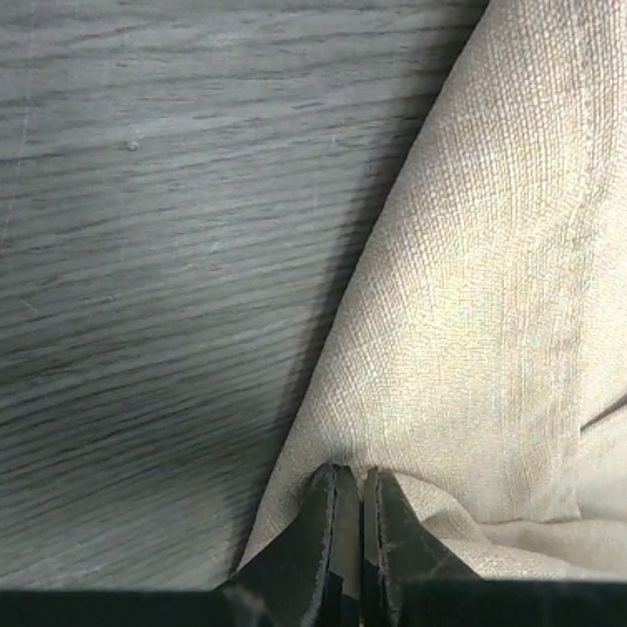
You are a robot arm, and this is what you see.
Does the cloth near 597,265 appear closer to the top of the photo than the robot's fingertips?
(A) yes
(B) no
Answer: A
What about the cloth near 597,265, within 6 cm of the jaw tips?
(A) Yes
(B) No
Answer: B
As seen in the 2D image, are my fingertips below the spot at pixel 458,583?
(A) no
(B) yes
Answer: A
